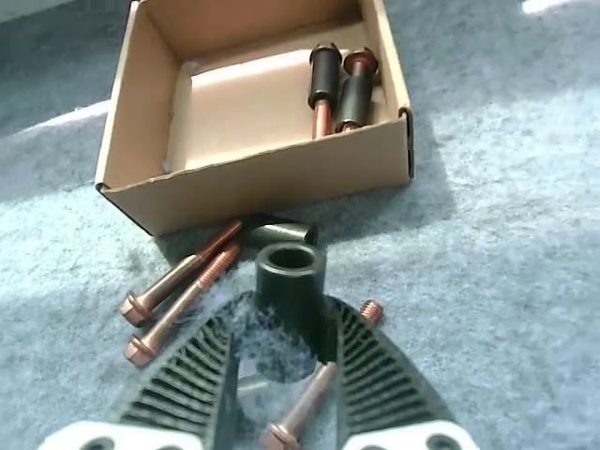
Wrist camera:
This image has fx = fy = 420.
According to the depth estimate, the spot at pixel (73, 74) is 13.8 inches from the camera.
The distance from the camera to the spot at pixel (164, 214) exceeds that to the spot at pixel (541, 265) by 1.5 inches.
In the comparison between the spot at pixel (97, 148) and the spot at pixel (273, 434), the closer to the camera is the spot at pixel (273, 434).
